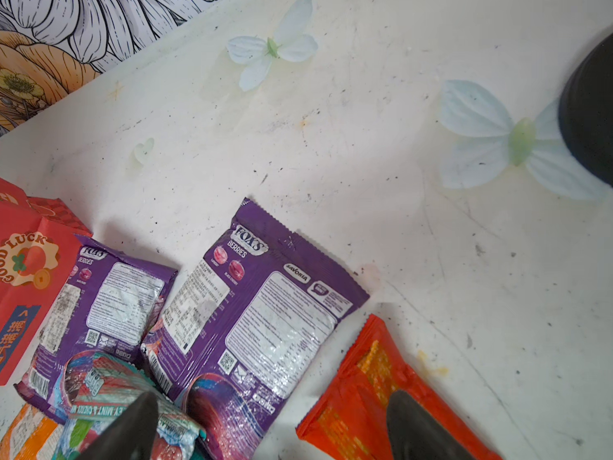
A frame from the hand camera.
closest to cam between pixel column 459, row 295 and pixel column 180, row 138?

pixel column 459, row 295

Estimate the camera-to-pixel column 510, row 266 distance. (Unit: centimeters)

18.6

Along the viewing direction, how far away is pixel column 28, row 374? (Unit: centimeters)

23.6

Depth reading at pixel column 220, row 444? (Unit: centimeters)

17.3

